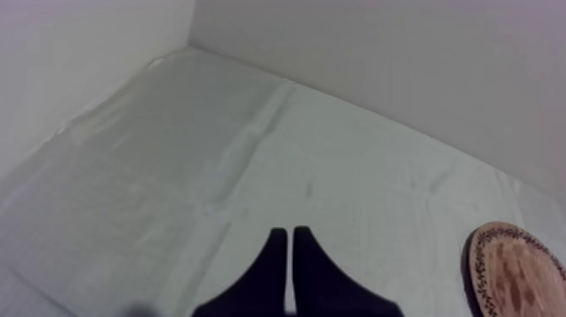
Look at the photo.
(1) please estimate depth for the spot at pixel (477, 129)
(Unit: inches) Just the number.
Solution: 22.1
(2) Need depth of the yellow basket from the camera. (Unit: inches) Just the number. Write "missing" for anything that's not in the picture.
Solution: missing
